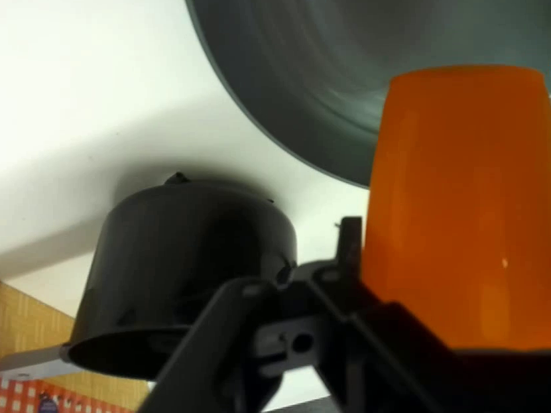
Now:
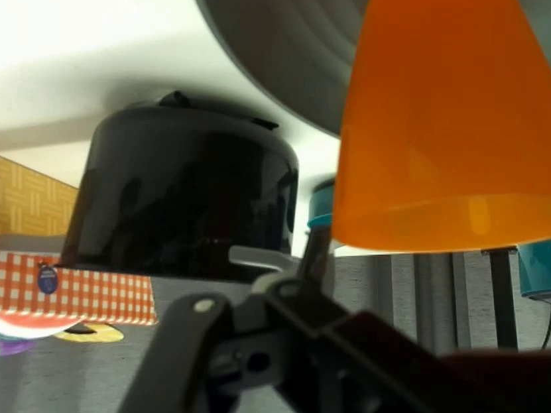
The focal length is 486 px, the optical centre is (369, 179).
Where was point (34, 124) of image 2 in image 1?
[46, 236]
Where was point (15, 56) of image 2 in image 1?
[37, 152]
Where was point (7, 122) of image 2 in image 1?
[21, 238]
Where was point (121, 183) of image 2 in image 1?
[129, 253]
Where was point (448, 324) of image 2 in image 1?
out of view
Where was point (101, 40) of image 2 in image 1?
[113, 123]
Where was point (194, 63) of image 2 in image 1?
[193, 139]
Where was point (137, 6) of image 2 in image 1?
[144, 82]
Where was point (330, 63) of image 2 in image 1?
[308, 108]
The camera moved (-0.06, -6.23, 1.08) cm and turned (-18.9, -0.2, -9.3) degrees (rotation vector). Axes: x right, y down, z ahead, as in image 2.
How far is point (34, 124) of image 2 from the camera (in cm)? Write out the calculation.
In image 1: (46, 236)
Lens distortion: small
With the camera's turn undone = (46, 236) rotated by (18.9, 0.2, 9.3) degrees = (46, 19)
Parallax in y = 19 − 124 = -105 px
Pixels from centre = 19 − 179 = -160 px
Depth = (focal length × move down − pixels from centre × move ahead) / parallax = (486 × (-6.23) − (-160) × 1.08) / (-105) = (-3027.78 − (-172.8)) / (-105) = -2854.98 / (-105) = 27.2 cm
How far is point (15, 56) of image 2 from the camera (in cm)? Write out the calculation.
In image 1: (37, 152)
Lens distortion: small
With the camera's turn undone = (37, 152) rotated by (18.9, 0.2, 9.3) degrees = (31, -78)
Parallax in y = -78 − 56 = -134 px
Pixels from centre = -78 − 179 = -257 px
Depth = (focal length × move down − pixels from centre × move ahead) / parallax = (486 × (-6.23) − (-257) × 1.08) / (-134) = (-3027.78 − (-277.56)) / (-134) = -2750.22 / (-134) = 20.5 cm
